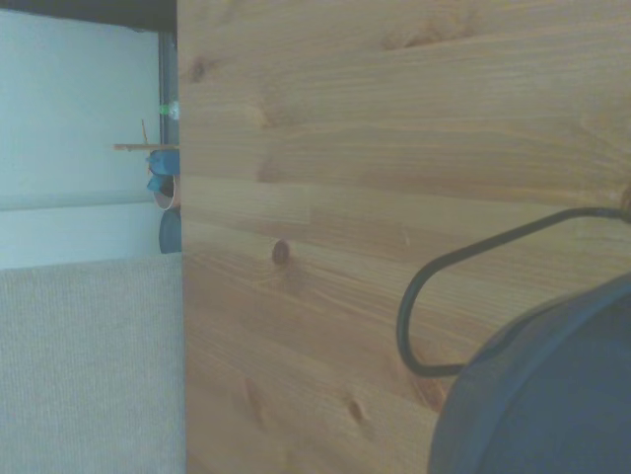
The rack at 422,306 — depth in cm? approximately 39.0 centimetres
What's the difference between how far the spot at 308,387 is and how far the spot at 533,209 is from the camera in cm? approximately 17.4 centimetres
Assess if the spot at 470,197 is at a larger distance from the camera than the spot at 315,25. no
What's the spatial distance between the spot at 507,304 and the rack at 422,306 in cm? approximately 6.4 centimetres
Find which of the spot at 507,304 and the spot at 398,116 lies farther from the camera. the spot at 398,116
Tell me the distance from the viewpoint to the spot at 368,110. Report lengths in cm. approximately 41.7 centimetres
